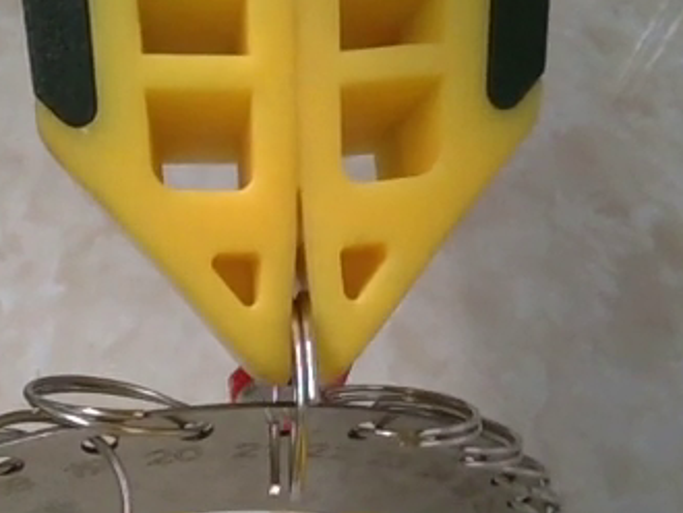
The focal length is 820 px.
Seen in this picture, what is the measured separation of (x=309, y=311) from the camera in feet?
0.296

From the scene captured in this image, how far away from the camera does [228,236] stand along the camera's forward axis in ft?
0.276

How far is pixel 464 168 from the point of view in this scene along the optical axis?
8.9 centimetres

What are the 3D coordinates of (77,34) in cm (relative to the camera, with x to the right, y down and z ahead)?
(-2.5, -2.1, 7.6)

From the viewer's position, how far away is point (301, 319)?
0.091 meters

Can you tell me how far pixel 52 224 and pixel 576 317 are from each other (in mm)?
255

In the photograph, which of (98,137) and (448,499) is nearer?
(98,137)

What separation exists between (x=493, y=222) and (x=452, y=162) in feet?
1.154

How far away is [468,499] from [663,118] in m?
0.451

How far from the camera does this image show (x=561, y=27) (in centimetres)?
55.6

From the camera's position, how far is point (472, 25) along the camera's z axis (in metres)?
0.083

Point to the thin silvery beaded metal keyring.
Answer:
[164,462]

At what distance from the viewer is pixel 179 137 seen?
0.091 meters

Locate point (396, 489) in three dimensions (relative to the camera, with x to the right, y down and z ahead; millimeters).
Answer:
(8, 34, 122)

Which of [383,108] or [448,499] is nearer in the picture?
[383,108]

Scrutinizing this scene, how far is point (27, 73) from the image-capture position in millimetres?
420

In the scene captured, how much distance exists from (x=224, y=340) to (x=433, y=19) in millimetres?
40

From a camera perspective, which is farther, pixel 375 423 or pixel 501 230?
pixel 501 230
